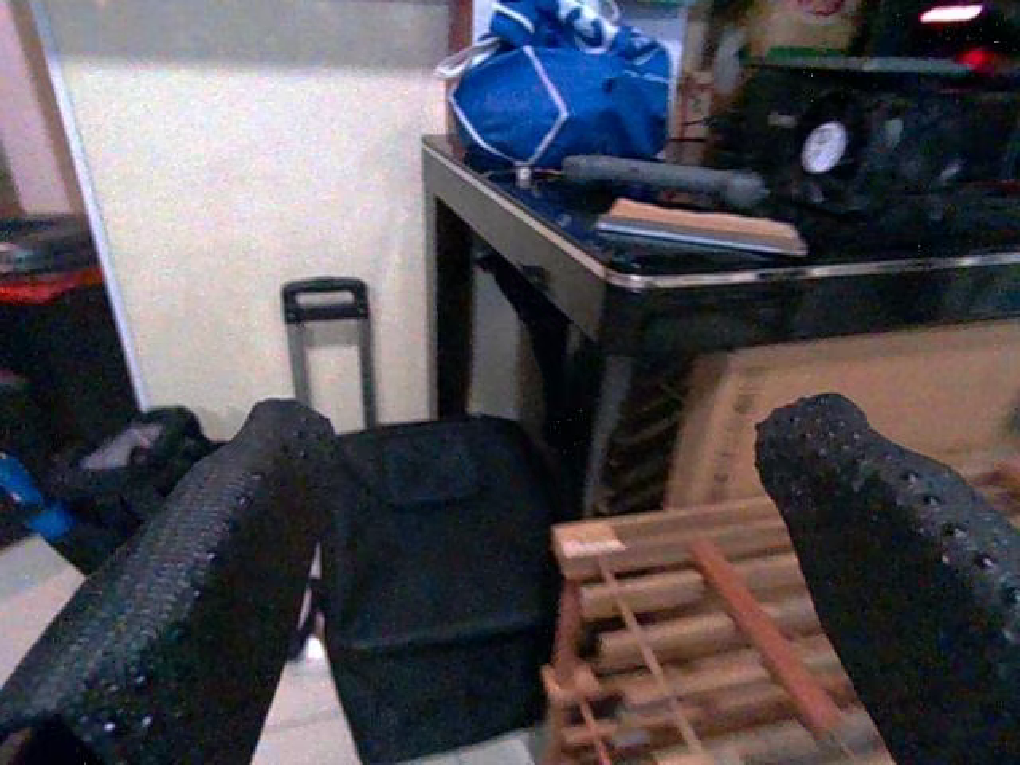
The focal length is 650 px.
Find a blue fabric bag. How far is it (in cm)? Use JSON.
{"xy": [561, 80], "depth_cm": 75.6}
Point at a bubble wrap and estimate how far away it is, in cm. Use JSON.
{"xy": [909, 557], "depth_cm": 7.1}
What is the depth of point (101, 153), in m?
0.974
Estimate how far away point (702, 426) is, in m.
0.572
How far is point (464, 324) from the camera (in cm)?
120.6
